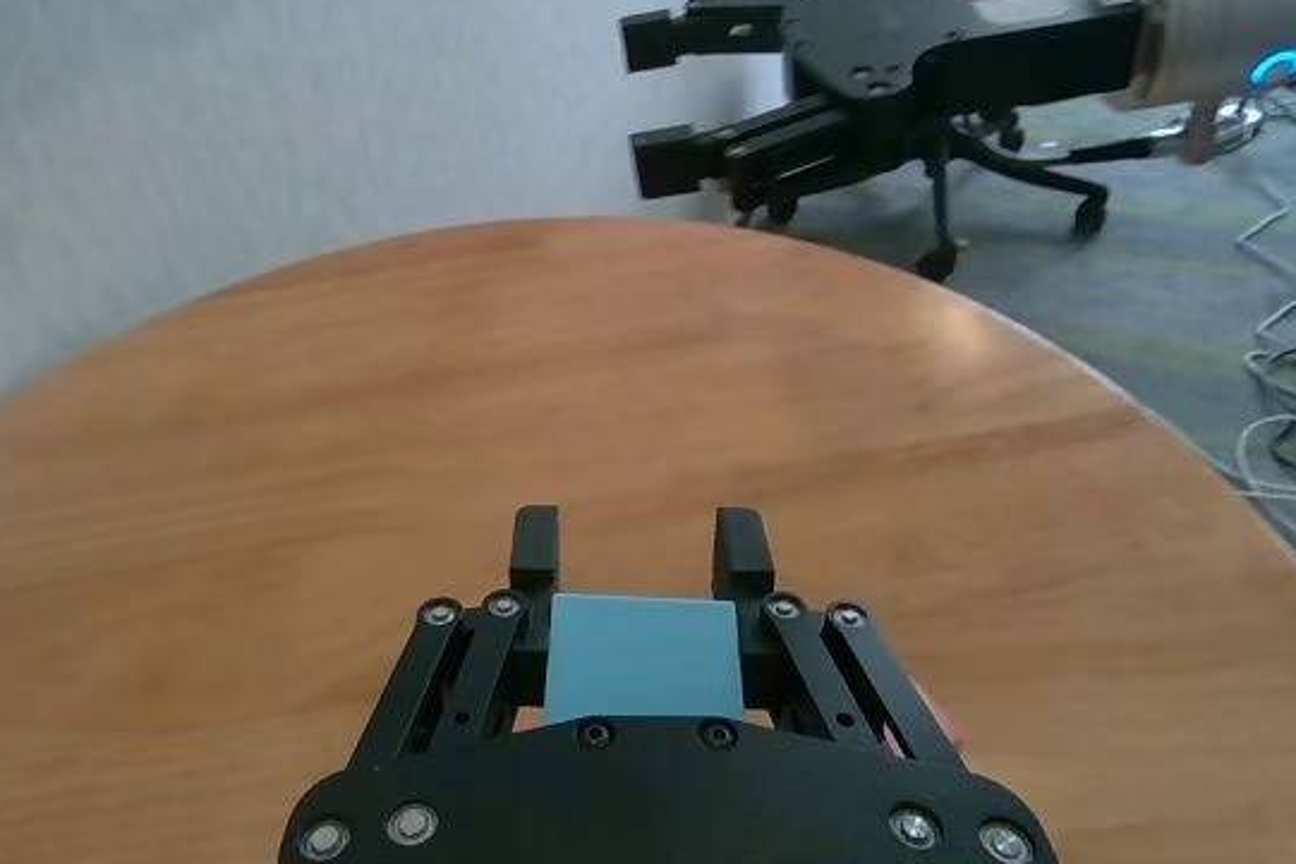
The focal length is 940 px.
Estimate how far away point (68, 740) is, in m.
0.315
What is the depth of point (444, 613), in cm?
14.7
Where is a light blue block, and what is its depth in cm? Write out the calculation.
Position in the image: (628, 656)
Edge pixels: (549, 658), (739, 658)
Size in the image = 739 − 549 = 190 px
Actual size ≈ 2.6 cm
Distance = focal length × actual size / size in the image = 940 × 2.6 / 190 = 12.9 cm
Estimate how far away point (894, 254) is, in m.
1.786
